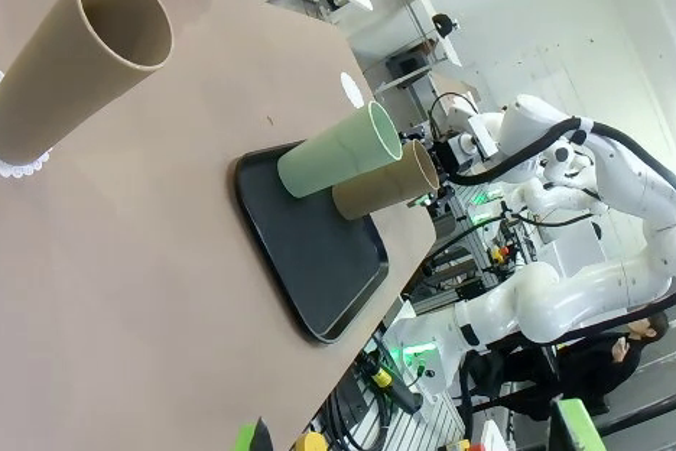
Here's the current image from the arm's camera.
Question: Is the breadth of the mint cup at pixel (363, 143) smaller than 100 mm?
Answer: Yes

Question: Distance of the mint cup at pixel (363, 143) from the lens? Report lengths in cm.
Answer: Approximately 64.6 cm

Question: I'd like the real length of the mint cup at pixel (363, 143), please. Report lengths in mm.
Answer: Approximately 170 mm

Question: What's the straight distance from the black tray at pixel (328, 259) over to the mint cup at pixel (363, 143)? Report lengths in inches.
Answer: Approximately 7.5 in

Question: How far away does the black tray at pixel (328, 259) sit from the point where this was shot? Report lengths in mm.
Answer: Approximately 748 mm

